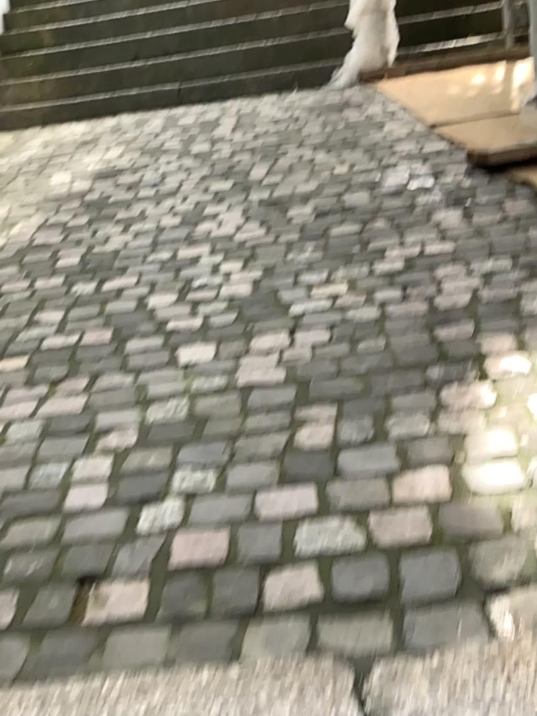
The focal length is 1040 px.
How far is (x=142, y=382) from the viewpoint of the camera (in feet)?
7.25

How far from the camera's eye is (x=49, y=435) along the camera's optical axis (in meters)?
2.03

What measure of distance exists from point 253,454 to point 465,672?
69 centimetres

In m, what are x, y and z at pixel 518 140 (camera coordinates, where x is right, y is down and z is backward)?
(0.84, -0.73, -3.52)

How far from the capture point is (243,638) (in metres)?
1.33

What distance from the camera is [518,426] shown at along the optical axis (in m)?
1.82

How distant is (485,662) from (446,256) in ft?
5.30

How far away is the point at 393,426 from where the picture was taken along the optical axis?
185 centimetres

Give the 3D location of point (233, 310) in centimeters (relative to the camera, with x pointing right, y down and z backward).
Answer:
(-9, -12, -257)

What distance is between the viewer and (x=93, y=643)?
1.37m

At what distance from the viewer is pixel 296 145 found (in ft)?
13.9

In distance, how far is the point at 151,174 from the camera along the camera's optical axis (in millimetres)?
4245

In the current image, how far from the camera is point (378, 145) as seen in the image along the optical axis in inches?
157

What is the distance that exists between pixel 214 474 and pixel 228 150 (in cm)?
285

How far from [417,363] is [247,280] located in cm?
78

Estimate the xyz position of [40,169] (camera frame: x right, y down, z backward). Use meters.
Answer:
(-1.04, -0.86, -4.69)
